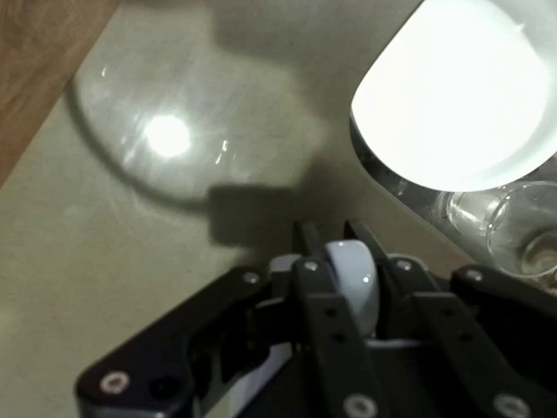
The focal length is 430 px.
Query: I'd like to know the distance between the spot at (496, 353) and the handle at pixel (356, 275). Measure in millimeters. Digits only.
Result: 54
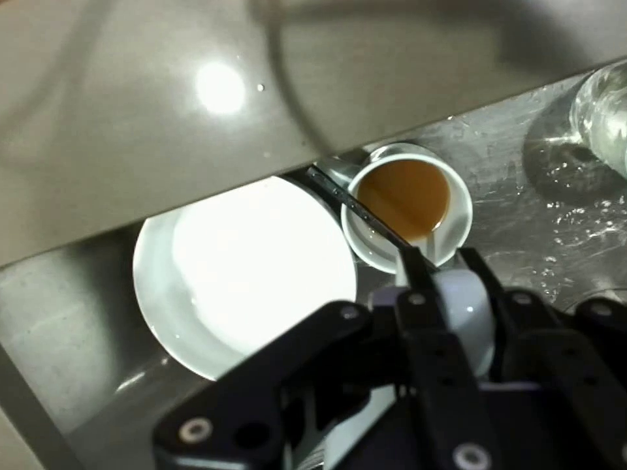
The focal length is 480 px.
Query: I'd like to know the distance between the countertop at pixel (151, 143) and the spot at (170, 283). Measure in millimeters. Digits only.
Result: 182
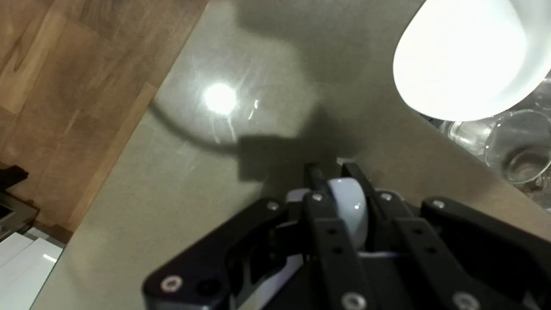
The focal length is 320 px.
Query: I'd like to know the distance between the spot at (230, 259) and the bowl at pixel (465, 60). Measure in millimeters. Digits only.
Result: 299
